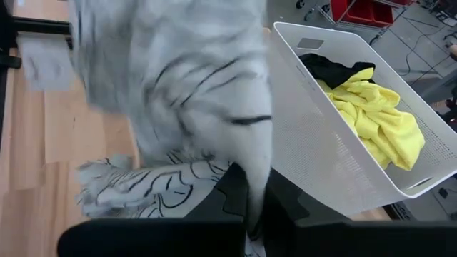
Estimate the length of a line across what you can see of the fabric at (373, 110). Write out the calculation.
Physical span ≈ 19.5 cm
Endpoints: (349, 77), (413, 164)
Span in the image = √((413 − 349)² + (164 − 77)²) = 108 px
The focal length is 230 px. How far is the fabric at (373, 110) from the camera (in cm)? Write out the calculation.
Depth = focal length × physical span ÷ span in the image = 230 × 19.5 ÷ 108 = 41.5 cm
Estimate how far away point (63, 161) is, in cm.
37.0
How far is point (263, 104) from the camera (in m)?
0.102
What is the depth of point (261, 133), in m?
0.099
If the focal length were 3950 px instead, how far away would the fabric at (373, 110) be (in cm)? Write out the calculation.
Depth = focal length × physical span ÷ span in the image = 3950 × 19.5 ÷ 108 = 713.2 cm
